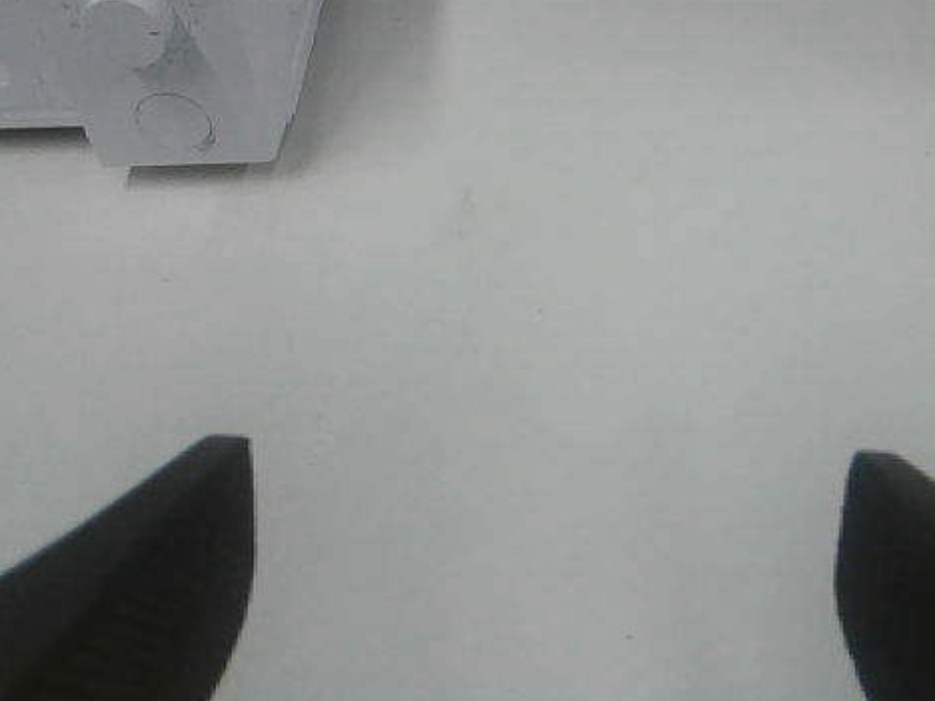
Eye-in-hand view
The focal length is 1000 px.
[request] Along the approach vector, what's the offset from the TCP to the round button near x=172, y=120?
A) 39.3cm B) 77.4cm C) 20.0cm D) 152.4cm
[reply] A
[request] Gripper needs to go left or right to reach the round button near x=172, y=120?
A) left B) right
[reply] A
